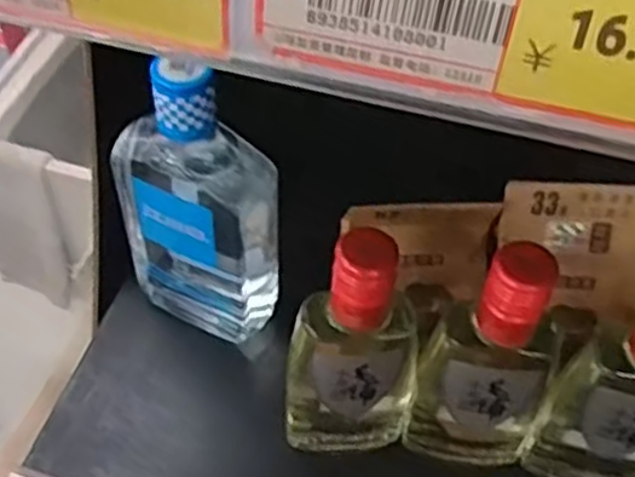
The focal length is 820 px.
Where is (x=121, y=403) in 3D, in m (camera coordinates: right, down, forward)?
(-0.114, 0.096, 0.464)

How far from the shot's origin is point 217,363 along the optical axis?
0.510 m

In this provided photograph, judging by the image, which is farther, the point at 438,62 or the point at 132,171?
the point at 132,171

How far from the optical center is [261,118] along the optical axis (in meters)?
0.472

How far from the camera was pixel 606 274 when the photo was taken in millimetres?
394

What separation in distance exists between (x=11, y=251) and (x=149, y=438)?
18.70 inches

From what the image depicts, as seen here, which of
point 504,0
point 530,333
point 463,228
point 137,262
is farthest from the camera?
point 137,262

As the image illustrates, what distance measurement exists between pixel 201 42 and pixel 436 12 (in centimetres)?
3.9

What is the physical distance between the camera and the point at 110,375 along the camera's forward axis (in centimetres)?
47.1

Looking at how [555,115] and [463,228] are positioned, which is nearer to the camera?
[555,115]

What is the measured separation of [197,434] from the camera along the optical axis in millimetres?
478

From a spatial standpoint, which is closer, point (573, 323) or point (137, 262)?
point (573, 323)

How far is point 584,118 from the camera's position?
0.421 ft

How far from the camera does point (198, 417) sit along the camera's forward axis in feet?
1.590

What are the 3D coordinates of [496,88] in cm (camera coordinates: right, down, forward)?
(2.7, -2.3, 12.9)

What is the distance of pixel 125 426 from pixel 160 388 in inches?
1.34

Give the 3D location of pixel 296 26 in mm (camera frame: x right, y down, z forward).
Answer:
(-3, -33, 131)

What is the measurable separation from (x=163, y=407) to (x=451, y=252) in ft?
0.645

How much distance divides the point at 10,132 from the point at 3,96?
0.050m

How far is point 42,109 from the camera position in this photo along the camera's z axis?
1097 millimetres

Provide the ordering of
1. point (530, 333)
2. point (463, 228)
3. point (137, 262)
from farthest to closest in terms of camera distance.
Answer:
point (137, 262)
point (463, 228)
point (530, 333)

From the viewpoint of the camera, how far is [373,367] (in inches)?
15.08

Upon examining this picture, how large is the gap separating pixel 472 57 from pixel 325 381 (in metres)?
0.280
